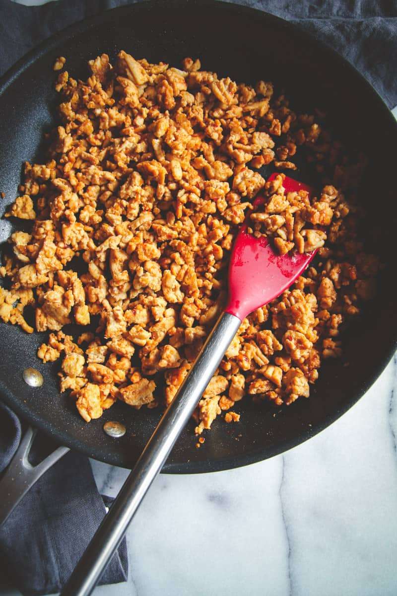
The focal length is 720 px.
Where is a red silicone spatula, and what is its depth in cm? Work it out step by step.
Location: (262, 265)
Endpoints: (239, 318), (296, 181)
Apparent size = √((296 - 239)² + (318 - 181)²) = 148 px
Physical size ≈ 10.0 cm
Distance = focal length × physical size / apparent size = 720 × 10.0 / 148 = 48.6 cm
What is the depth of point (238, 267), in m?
0.484
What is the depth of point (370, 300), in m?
0.492
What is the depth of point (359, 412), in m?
0.513
